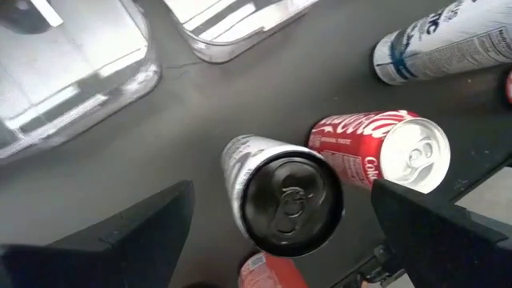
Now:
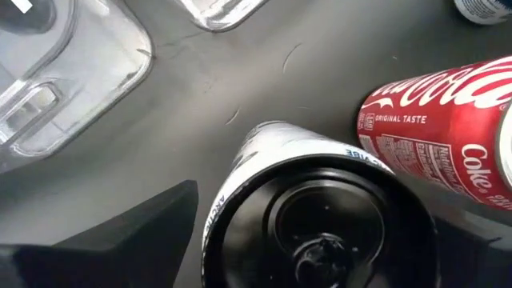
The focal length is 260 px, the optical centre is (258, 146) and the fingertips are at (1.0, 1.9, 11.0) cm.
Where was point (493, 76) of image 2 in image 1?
[382, 121]
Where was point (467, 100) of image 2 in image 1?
[369, 132]
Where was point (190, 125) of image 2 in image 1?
[184, 130]
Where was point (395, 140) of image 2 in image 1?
[332, 154]
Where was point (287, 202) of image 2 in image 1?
[279, 171]
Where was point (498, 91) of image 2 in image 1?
[383, 129]
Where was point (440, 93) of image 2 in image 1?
[357, 127]
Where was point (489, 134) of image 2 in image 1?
[377, 151]
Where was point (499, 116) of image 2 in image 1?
[381, 143]
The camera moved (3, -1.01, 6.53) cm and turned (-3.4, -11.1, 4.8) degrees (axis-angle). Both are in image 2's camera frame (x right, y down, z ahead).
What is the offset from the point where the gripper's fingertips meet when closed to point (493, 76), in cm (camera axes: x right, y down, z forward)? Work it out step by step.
Same point in image 1: (382, 121)
Lens distortion: small
Without the rotation = (382, 121) rotated by (3.4, 11.1, -4.8) degrees = (449, 87)
Shift in x = 449 − 493 = -44 px
Pixels from centre = 449 − 258 = 191 px
Depth = (focal length × move right − pixels from centre × move ahead) / shift = (260 × 3 − 191 × 6.53) / (-44) = (780 − 1247.23) / (-44) = -467.23 / (-44) = 10.6 cm
Right of the camera = (x − centre x) × depth / focal length = (493 − 258) × 10.6 / 260 = 9.6 cm
Down from the camera = (y − centre y) × depth / focal length = (76 − 146) × 10.6 / 260 = -2.9 cm
From the fingertips = (right, down, depth) − fingertips = (9.6, -2.9, 10.6) − (1.0, 1.9, 11.0) = (8.6, -4.8, -0.4) cm
Between the fingers? no
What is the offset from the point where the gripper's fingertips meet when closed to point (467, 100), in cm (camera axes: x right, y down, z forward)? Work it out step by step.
Same point in image 1: (369, 132)
Lens distortion: small
Without the rotation = (369, 132) rotated by (3.4, 11.1, -4.8) degrees = (433, 101)
Shift in x = 433 − 467 = -34 px
Pixels from centre = 433 − 258 = 175 px
Depth = (focal length × move right − pixels from centre × move ahead) / shift = (260 × 3 − 175 × 6.53) / (-34) = (780 − 1142.75) / (-34) = -362.75 / (-34) = 10.7 cm
Right of the camera ≈ 8.8 cm
Down from the camera ≈ -1.9 cm
From the fingertips = (right, down, depth) − fingertips = (8.8, -1.9, 10.7) − (1.0, 1.9, 11.0) = (7.8, -3.8, -0.3) cm
Between the fingers? no
